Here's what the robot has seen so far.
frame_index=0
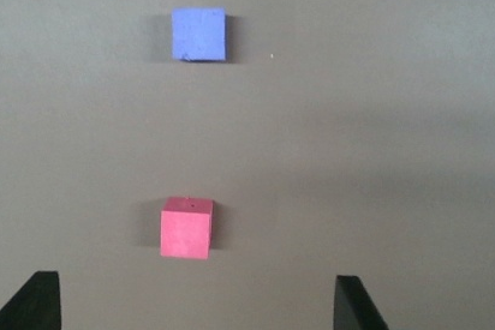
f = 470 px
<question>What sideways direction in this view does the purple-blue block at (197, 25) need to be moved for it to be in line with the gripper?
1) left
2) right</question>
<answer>2) right</answer>
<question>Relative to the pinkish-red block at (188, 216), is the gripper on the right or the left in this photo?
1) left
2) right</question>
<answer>2) right</answer>
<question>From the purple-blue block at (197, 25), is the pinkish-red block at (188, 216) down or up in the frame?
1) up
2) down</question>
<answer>2) down</answer>
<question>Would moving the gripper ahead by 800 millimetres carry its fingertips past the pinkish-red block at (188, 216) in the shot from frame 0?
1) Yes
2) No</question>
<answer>1) Yes</answer>
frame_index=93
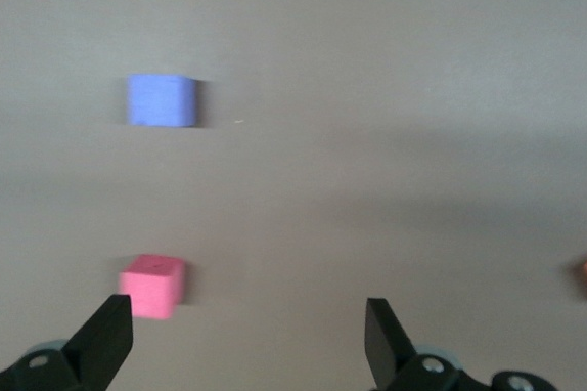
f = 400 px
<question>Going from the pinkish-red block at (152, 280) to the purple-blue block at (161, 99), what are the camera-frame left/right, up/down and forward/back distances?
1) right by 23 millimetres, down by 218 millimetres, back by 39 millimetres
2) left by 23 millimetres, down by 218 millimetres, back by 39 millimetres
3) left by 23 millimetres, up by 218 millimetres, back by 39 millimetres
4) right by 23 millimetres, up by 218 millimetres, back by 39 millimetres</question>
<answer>4) right by 23 millimetres, up by 218 millimetres, back by 39 millimetres</answer>
